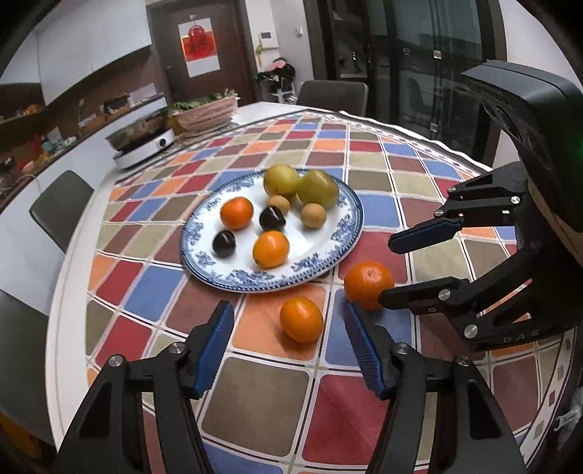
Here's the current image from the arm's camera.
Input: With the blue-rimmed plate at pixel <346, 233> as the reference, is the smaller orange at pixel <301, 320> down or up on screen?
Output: down
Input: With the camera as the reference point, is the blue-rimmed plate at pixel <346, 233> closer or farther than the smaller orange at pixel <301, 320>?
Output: farther
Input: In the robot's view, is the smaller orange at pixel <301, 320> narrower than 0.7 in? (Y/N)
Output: N
